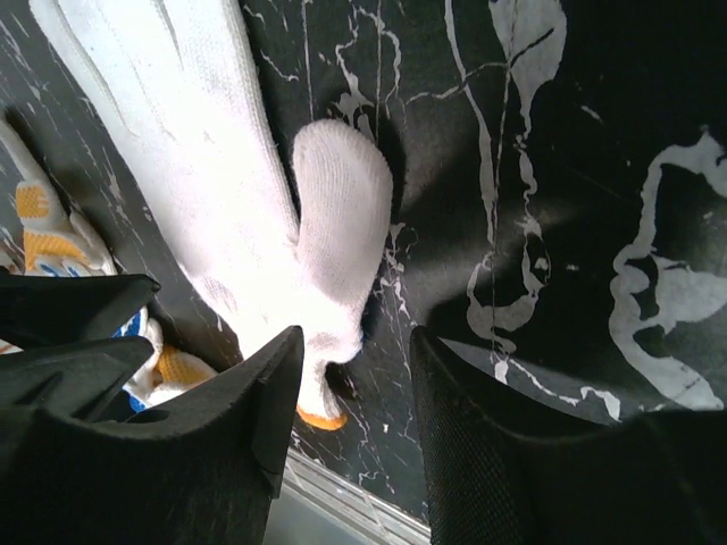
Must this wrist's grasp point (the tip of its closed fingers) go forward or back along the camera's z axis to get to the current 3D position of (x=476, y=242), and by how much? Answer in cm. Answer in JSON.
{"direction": "back", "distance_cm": 3.2}

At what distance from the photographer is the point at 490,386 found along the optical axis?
0.09 m

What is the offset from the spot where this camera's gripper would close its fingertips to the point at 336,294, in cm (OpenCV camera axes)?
(-0.7, -1.4, 0.3)

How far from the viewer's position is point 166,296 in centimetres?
29.4

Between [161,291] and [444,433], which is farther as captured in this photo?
[161,291]

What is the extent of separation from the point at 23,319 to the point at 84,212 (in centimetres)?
9.1

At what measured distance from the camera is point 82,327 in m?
0.24

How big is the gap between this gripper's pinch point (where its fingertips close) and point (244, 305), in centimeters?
7.5

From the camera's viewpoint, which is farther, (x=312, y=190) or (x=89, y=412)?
(x=89, y=412)

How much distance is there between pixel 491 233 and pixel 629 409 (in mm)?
62

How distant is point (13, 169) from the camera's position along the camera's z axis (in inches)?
13.06

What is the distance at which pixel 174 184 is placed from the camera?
0.18m

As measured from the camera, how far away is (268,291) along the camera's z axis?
0.18m

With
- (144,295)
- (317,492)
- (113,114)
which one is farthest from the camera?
(317,492)

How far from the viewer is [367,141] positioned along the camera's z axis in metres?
0.12

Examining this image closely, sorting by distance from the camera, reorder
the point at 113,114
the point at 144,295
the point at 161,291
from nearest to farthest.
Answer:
the point at 113,114 < the point at 144,295 < the point at 161,291

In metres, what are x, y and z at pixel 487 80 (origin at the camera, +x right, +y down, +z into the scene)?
(0.025, -0.041, 0.091)

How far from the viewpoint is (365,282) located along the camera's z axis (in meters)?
0.15

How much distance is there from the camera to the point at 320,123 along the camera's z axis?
11.6 cm

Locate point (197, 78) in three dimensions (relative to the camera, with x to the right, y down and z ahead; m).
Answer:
(-0.051, -0.060, 0.134)

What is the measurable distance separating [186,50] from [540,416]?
5.22 inches

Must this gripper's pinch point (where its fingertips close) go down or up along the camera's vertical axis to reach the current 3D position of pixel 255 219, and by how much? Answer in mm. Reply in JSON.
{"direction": "up", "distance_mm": 40}

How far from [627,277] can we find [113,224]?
0.28 meters

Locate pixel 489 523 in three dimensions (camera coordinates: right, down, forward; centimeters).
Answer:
(1.8, 3.5, 6.3)

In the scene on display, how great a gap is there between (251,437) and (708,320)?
9.6cm

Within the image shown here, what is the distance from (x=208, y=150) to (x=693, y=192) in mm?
137
